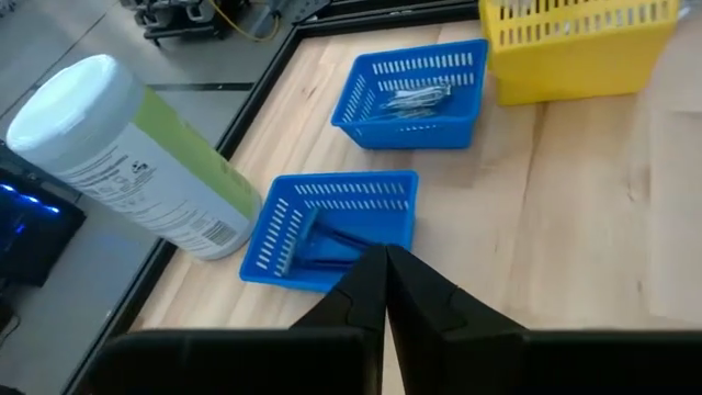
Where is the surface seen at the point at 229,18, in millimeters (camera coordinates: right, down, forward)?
(-970, -1428, 2754)

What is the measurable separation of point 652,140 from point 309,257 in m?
0.332

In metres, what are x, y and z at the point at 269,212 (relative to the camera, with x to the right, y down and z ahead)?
(-0.084, 0.011, 0.355)

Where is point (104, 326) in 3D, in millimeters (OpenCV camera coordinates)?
(-285, 144, 402)

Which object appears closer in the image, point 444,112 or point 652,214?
point 652,214

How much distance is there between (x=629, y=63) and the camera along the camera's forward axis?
308mm

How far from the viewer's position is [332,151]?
1.454ft

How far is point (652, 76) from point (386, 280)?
404 millimetres

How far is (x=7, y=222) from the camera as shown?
6.137ft

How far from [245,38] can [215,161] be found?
267.1cm

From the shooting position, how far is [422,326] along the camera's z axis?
0.217ft

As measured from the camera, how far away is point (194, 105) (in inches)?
95.59

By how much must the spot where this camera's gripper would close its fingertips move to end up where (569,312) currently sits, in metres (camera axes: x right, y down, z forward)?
(0.152, 0.064, 0.154)

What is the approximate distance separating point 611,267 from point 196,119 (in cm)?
247.5

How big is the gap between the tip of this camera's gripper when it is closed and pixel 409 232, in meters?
0.178

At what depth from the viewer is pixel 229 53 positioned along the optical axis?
2.641 metres

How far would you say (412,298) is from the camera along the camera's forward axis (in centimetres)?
7.2

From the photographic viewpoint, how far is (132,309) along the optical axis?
1.357 ft

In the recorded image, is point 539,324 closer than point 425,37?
Yes

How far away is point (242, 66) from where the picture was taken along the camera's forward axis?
8.097 feet

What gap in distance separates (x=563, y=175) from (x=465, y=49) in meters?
0.165

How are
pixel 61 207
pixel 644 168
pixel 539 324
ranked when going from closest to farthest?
pixel 539 324
pixel 644 168
pixel 61 207

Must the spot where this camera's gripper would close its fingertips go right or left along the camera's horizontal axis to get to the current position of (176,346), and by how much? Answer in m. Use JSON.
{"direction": "left", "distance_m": 0.028}

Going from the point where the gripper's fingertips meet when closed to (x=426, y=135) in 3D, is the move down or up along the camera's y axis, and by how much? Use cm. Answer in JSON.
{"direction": "up", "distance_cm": 8.5}

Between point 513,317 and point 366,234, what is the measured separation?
151mm

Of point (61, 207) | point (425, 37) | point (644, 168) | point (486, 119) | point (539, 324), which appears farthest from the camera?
point (61, 207)

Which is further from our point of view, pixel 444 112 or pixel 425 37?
pixel 425 37
